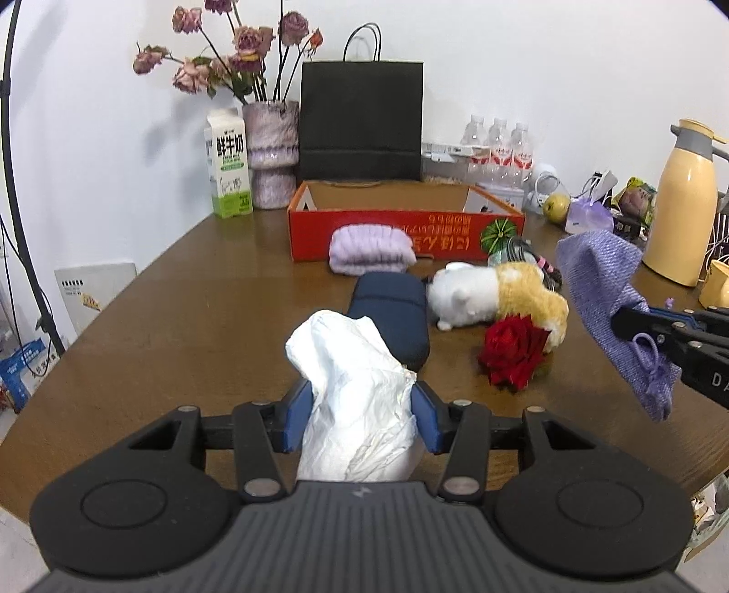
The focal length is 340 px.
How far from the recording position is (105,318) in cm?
32.1

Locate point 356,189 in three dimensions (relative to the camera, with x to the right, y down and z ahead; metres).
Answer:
(-0.012, -0.216, 0.618)

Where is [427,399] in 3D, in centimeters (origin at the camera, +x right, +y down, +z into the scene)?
(2.4, 3.6, 12.3)

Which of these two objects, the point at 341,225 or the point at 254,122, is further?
the point at 254,122

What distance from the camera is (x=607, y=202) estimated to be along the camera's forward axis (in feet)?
2.432

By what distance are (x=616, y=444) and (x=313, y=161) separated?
0.695 meters

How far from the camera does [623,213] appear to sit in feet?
2.458

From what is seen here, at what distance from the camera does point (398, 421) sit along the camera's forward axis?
0.133 meters

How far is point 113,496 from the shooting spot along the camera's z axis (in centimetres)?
4.5

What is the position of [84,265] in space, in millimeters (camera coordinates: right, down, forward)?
(-932, -130, 851)

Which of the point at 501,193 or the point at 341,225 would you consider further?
the point at 501,193

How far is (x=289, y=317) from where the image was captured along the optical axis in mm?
331

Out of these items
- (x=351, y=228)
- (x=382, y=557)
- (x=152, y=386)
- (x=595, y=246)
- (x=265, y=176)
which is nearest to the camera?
(x=382, y=557)

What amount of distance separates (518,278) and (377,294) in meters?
0.132

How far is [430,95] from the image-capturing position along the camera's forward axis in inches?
27.21

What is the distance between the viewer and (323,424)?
13.0cm

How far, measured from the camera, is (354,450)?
11.9cm

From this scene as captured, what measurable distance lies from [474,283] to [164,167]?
0.847 m

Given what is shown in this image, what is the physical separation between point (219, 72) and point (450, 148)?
531 millimetres

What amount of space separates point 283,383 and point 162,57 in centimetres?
70.8

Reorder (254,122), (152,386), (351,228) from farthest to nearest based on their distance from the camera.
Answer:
(254,122) > (351,228) > (152,386)

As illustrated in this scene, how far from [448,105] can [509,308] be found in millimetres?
644
